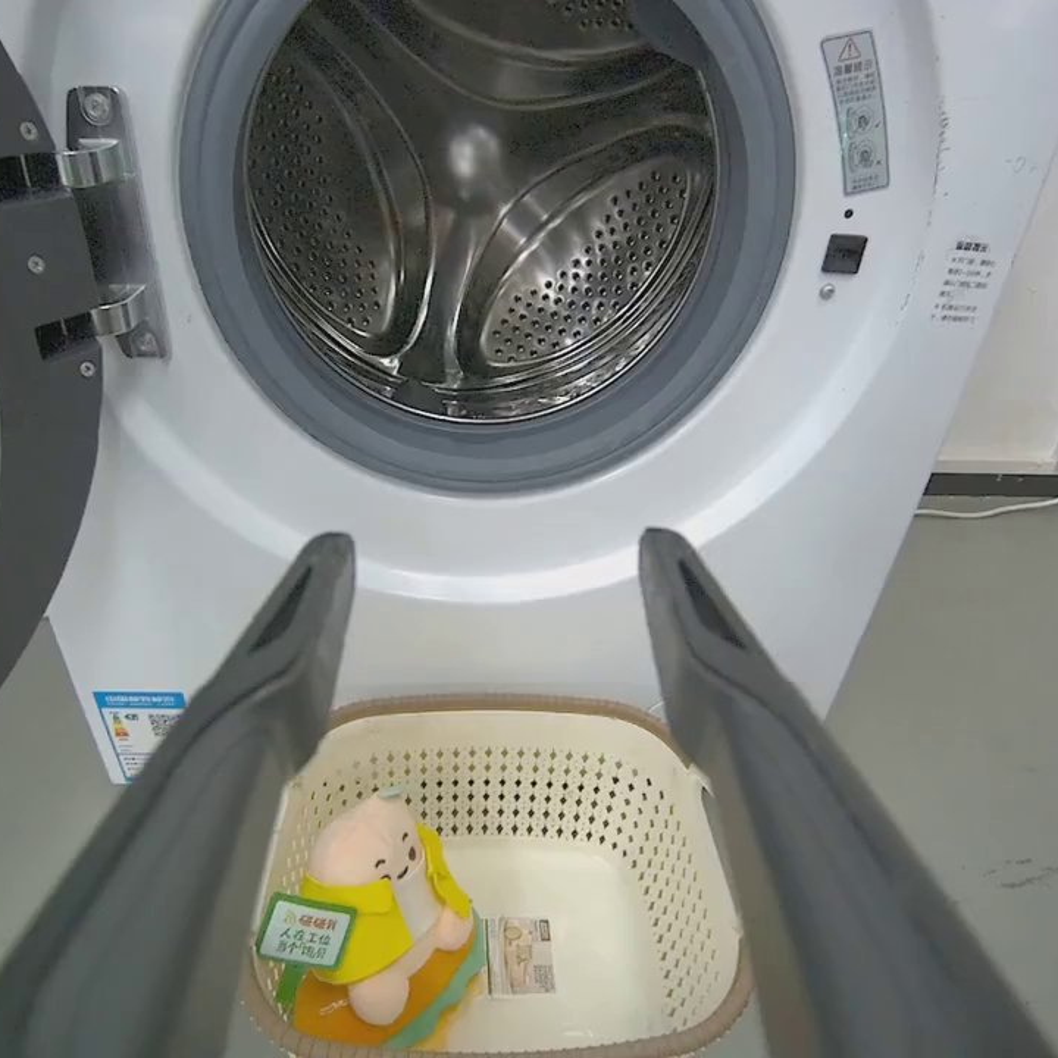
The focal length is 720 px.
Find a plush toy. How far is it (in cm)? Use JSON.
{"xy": [379, 872], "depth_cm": 43.1}
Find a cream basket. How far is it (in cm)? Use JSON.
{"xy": [550, 781], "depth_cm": 57.0}
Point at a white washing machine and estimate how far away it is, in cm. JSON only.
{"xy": [99, 296], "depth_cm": 36.1}
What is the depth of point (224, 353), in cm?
42.4
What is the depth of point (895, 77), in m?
0.358
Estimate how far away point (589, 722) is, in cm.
54.3
